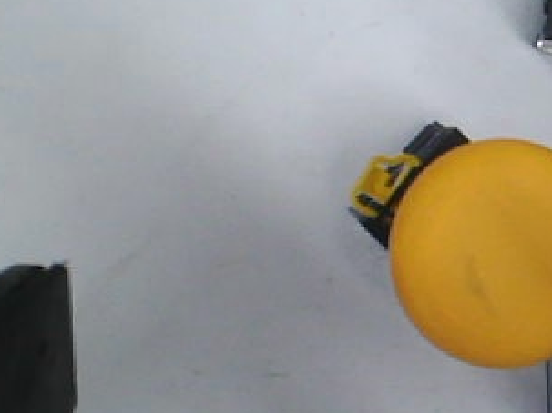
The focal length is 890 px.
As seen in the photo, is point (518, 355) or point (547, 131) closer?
point (518, 355)

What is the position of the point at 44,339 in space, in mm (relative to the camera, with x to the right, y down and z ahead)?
(-24, 14, 100)

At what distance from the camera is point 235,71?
0.219 metres

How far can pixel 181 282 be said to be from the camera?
22.3 cm

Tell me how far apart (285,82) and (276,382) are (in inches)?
2.89

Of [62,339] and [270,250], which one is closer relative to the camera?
[62,339]

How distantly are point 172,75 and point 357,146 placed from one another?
48mm

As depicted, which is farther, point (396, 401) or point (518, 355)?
point (396, 401)

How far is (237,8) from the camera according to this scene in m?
0.218

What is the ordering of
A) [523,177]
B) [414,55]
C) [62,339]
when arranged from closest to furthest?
[62,339], [523,177], [414,55]

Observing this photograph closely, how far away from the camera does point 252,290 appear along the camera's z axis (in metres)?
0.223

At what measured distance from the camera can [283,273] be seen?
0.731 feet

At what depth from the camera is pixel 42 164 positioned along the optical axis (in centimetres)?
22.1

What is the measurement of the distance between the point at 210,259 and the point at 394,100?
2.33 inches

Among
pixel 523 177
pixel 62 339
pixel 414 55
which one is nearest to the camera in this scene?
pixel 62 339

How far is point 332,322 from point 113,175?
0.064m

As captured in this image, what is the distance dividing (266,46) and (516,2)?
64 millimetres

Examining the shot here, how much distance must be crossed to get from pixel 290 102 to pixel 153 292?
5.6 cm

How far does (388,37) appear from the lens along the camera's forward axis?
0.218m

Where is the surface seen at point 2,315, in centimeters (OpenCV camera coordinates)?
(-2.6, 1.0, 9.1)

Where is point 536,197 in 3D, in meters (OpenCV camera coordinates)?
(0.043, -0.001, 0.146)

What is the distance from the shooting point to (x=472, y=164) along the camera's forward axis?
5.78 inches

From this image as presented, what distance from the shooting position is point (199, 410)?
0.225m
